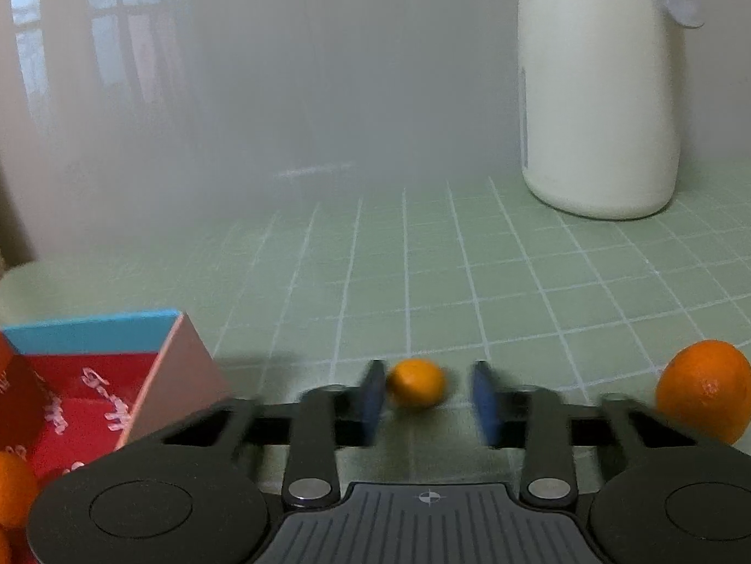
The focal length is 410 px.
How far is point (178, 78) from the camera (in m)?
0.317
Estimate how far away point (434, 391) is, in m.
0.160
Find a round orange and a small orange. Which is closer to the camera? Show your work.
Round orange: pixel (704, 389), depth: about 11.3 cm
Small orange: pixel (416, 382), depth: about 15.8 cm
Comparison: 11.3 < 15.8
Answer: round orange
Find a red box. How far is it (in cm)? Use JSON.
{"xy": [91, 394], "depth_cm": 16.5}
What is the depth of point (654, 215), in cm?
27.5
